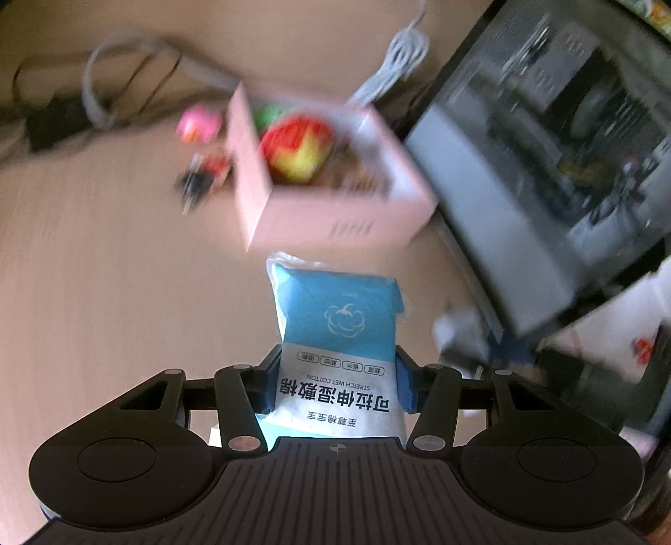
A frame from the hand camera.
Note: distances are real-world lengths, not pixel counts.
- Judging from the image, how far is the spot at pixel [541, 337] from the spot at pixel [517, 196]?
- Somewhere around 0.166 meters.
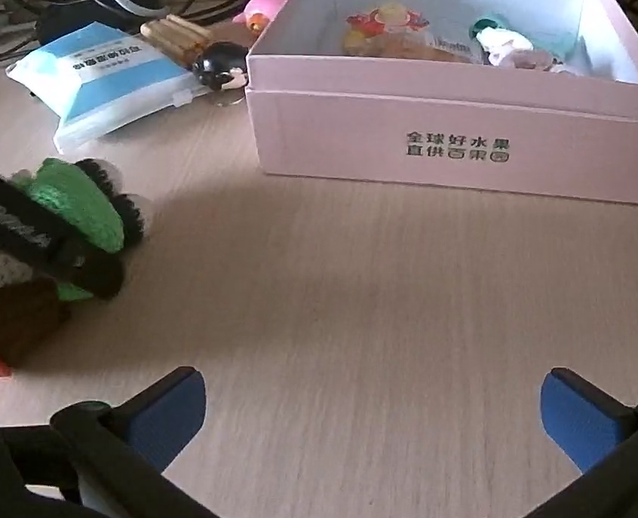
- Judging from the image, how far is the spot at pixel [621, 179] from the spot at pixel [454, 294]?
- Somewhere around 0.105 meters.
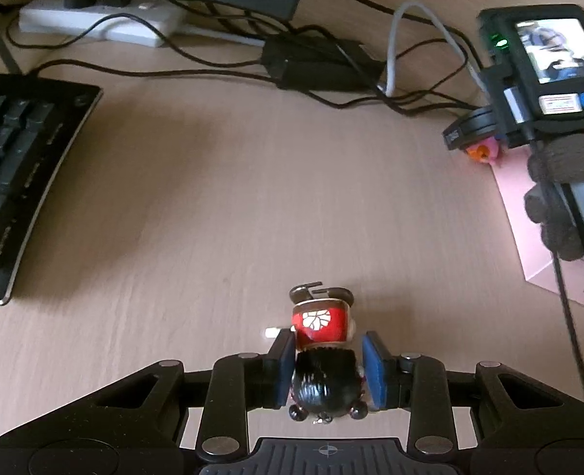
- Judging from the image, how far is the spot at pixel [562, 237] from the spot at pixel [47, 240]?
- Somewhere around 0.318 meters.
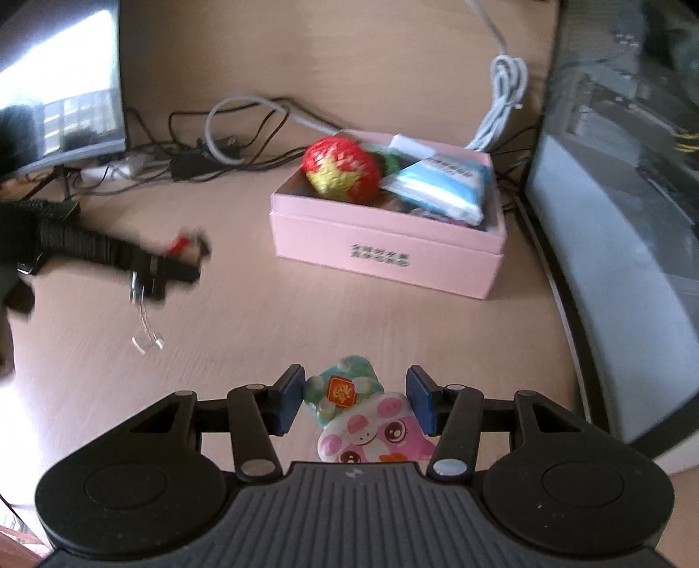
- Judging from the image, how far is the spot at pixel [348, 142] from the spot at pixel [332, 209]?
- Somewhere around 0.068 meters.
